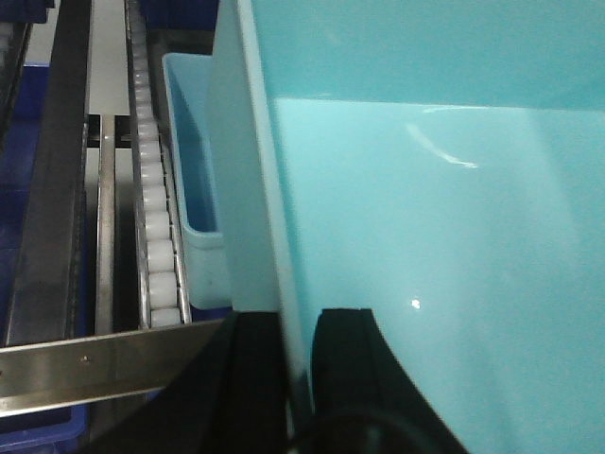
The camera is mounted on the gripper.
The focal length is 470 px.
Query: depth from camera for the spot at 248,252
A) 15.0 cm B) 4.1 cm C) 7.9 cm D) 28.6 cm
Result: A
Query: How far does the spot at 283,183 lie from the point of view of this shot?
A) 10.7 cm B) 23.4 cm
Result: B
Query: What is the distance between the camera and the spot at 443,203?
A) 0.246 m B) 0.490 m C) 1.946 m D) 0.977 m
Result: A
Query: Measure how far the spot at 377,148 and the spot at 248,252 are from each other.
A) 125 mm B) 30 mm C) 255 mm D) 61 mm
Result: A
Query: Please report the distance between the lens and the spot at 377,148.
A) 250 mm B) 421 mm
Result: A
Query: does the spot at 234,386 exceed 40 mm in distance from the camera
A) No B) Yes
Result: B
